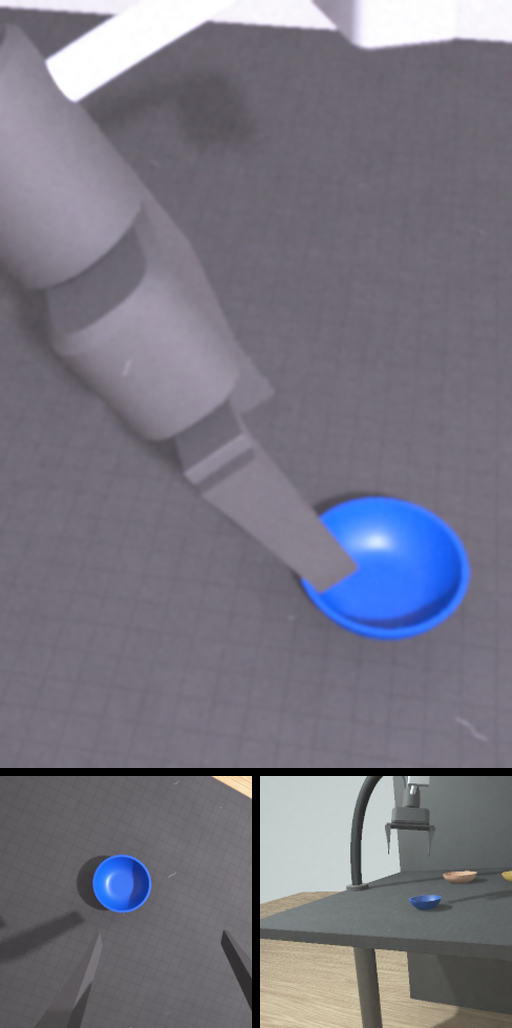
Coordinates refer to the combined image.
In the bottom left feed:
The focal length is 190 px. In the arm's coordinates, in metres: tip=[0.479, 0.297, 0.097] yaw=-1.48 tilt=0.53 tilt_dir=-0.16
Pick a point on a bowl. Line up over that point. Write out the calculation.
Bowl: at (122, 884)
Where the gripper would land: (143, 920)
Gap right in the image ≈ -0.034 m
Gap up in the image ≈ 0.059 m
Image right, in the arm's axes = (cos(yaw), sin(yaw)) = (cos(-1.48), sin(-1.48)) = (0.091, -0.996)
Image up, in the arm's axes = (-sin(yaw), cos(yaw)) = (0.996, 0.091)
Move = gap right × image right + gap up × image up = -0.034 × (0.091, -0.996) + 0.059 × (0.996, 0.091) = (0.056, 0.039) m
Goal = tip + move = (0.479, 0.297) + (0.056, 0.039) = (0.535, 0.336) m
Length of the move = √(0.056² + 0.039²) = 0.068 m
Lined up to begin with (within 0.02 m)? 0.068 ≥ 0.02, so no
